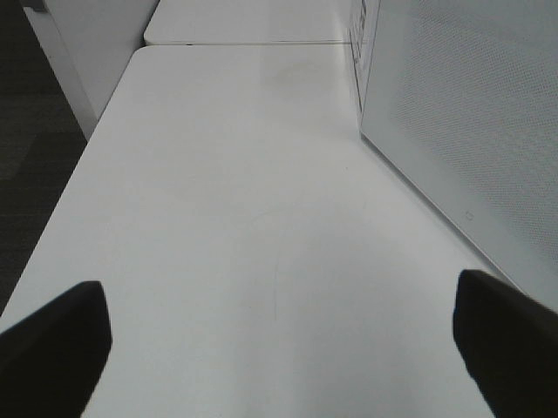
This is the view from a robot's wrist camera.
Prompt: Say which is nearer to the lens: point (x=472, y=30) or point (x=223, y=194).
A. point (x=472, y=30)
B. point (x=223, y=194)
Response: A. point (x=472, y=30)

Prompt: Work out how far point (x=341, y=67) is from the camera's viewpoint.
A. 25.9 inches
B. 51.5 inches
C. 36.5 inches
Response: A. 25.9 inches

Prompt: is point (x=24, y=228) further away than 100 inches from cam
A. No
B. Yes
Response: A. No

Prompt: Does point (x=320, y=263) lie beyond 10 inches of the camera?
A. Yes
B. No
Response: A. Yes

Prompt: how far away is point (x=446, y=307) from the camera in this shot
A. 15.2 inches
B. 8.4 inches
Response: A. 15.2 inches

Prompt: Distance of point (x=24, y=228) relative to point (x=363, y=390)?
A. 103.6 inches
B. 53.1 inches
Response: B. 53.1 inches

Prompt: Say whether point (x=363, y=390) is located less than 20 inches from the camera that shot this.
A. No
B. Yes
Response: B. Yes

